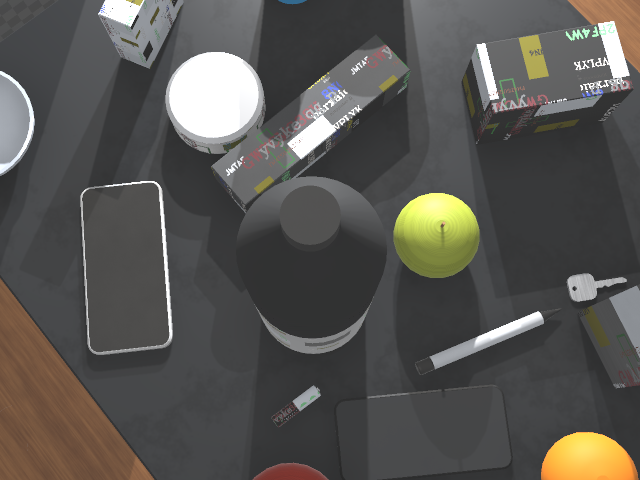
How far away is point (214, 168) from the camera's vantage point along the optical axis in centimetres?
69.6

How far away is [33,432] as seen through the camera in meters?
1.445

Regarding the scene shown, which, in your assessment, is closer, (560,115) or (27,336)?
(560,115)

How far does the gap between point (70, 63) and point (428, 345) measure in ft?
1.347

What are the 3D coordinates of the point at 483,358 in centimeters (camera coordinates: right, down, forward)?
(13.8, 10.0, 69.8)

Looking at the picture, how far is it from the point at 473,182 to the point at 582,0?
1062 mm

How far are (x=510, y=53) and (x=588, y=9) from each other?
1063 millimetres

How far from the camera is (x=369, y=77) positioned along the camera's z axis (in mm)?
714

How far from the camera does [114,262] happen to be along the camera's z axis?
2.322ft

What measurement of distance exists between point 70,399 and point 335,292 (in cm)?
112.9

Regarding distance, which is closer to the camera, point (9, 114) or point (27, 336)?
point (9, 114)

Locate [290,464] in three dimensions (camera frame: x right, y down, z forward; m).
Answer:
(-0.023, 0.172, 0.635)

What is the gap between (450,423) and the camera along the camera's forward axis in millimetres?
679

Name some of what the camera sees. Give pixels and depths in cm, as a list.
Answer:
- can (215, 102): 71.2 cm
- phone (125, 268): 70.7 cm

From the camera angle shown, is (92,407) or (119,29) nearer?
(119,29)

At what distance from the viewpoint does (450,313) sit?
2.319 feet

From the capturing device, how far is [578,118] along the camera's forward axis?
71.9 centimetres

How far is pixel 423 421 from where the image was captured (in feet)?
2.227
